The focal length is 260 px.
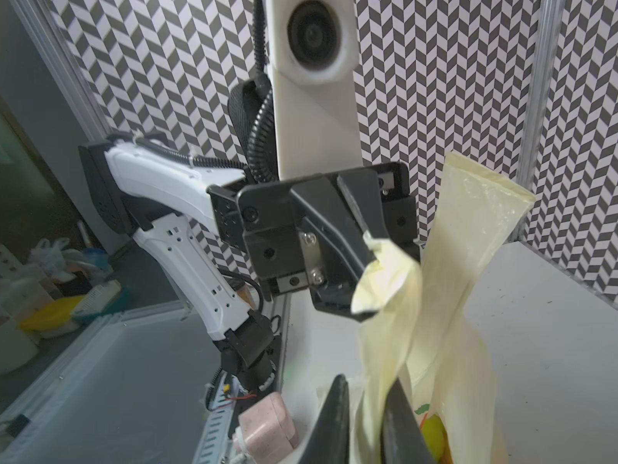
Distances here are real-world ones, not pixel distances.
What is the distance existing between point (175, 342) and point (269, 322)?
352 mm

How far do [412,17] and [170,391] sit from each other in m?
0.90

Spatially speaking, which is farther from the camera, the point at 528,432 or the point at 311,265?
the point at 528,432

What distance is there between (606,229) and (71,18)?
1.12m

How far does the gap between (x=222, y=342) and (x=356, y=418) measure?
43.5 cm

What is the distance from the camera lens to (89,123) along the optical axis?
2.065 ft

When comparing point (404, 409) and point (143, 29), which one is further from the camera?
point (143, 29)

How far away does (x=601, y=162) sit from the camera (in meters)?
0.45

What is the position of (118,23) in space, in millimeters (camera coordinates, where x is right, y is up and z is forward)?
(-352, 369, 586)

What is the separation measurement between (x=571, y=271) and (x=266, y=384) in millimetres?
763

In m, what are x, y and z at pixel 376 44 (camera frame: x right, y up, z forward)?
(0.155, 0.390, 0.572)

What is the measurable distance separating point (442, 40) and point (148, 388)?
3.146 ft

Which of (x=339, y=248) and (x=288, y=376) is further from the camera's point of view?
(x=288, y=376)

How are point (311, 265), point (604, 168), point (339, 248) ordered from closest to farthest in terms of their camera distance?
point (339, 248) → point (311, 265) → point (604, 168)

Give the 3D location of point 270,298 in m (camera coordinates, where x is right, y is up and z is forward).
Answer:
(-0.022, -0.038, 0.161)

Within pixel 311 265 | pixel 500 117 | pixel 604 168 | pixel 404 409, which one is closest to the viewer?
pixel 404 409

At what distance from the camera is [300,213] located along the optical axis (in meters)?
0.12

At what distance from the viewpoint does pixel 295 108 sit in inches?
5.21

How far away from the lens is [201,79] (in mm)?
616

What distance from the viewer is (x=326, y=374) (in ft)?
1.64

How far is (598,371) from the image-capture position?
0.35m

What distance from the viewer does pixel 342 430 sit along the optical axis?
0.06 m

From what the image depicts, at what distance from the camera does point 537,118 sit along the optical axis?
575 mm
